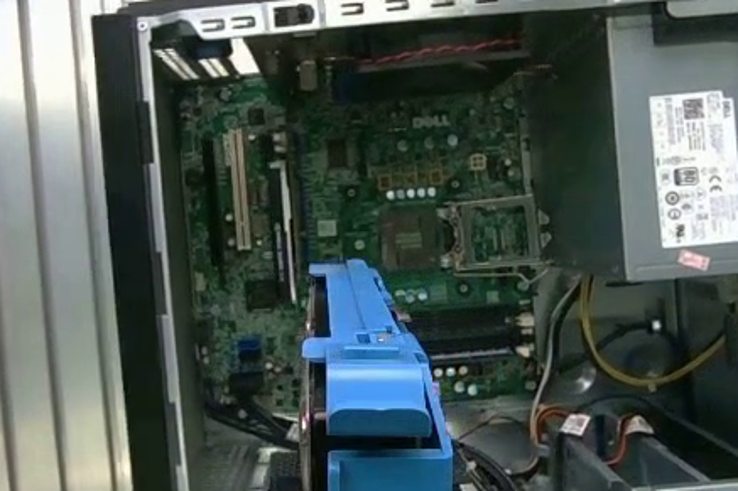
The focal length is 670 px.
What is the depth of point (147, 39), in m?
0.334
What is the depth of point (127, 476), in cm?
50.9
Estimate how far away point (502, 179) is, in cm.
48.0
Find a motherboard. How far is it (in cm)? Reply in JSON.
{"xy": [333, 169], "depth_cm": 48.5}
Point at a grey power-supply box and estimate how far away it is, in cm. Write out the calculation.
Position in the image: (652, 130)
Endpoints: (644, 12), (662, 276)
Apparent size = √((662 − 644)² + (276 − 12)²) = 265 px
True size ≈ 13.5 cm
Distance = focal length × true size / apparent size = 670 × 13.5 / 265 = 34.1 cm
